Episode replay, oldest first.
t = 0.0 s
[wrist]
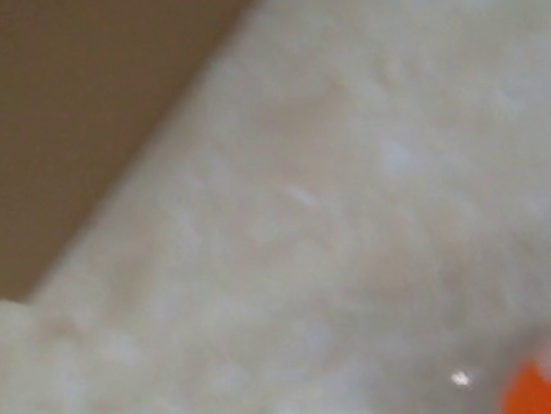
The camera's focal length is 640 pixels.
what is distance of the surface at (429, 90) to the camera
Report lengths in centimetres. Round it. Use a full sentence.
The surface at (429, 90) appears at a camera distance of 31 centimeters.

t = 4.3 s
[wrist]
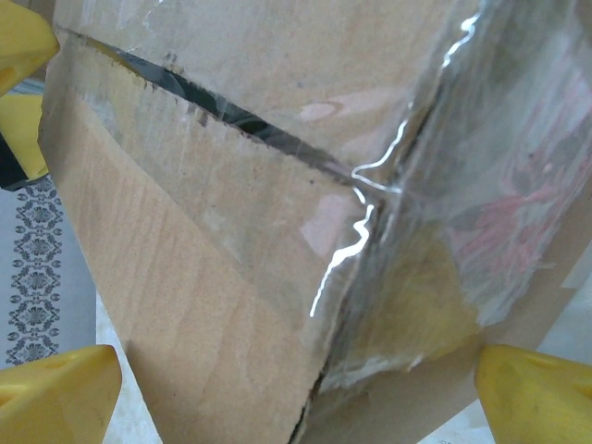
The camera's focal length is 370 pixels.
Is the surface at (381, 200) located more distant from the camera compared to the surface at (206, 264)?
nope

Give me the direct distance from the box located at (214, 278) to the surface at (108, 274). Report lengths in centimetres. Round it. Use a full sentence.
The actual distance between the box located at (214, 278) and the surface at (108, 274) is close to 6 centimeters.

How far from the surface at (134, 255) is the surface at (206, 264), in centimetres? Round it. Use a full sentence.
Measured point to point, the surface at (206, 264) and the surface at (134, 255) are 4 centimeters apart.

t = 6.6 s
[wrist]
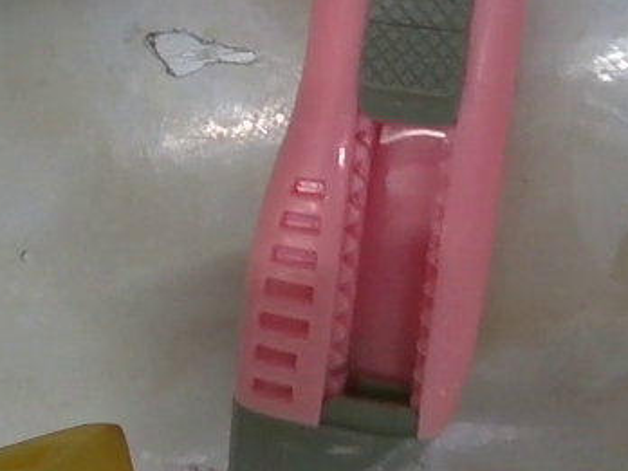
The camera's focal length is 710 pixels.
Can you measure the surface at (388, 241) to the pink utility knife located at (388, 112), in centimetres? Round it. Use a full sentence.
The real-world distance between the surface at (388, 241) and the pink utility knife located at (388, 112) is approximately 2 centimeters.

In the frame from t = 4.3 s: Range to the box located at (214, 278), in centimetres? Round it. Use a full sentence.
By my estimate, the box located at (214, 278) is 7 centimeters from the camera.

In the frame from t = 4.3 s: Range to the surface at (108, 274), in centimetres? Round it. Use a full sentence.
Relative to the camera, the surface at (108, 274) sits at a depth of 11 centimeters.

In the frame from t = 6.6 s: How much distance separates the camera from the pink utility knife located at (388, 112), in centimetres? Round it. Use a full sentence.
From where the picture was taken, the pink utility knife located at (388, 112) is about 10 centimeters away.

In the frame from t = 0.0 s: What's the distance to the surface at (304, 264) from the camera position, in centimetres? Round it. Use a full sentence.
The image puts the surface at (304, 264) at a depth of 31 centimeters.

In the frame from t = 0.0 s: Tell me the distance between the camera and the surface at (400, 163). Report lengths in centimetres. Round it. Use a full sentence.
In camera coordinates, the surface at (400, 163) has a depth of 31 centimeters.

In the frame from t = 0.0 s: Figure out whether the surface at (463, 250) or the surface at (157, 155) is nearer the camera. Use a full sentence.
Looking at the surface at (157, 155) and the surface at (463, 250), what sits nearer the lens is the surface at (463, 250).

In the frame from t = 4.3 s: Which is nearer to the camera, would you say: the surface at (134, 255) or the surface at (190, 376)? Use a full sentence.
Measured from the camera, the closer of the surface at (134, 255) and the surface at (190, 376) is the surface at (190, 376).

